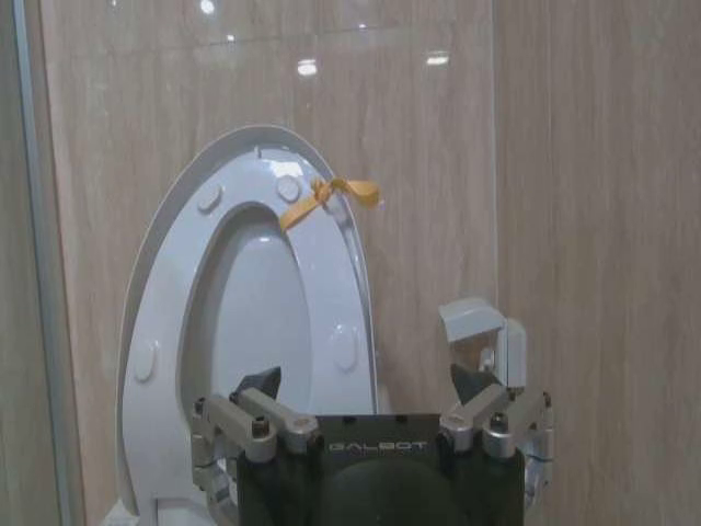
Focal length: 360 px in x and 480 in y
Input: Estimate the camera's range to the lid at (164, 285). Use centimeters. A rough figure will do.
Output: 53 cm.
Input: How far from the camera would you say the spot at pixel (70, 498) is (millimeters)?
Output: 889 mm.
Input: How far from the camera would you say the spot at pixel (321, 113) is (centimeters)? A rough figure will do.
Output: 82 cm.
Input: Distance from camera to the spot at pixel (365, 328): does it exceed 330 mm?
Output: Yes.
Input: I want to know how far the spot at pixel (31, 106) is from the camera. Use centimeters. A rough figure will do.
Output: 83 cm.
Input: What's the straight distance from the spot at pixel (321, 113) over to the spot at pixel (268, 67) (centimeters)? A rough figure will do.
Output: 15 cm.
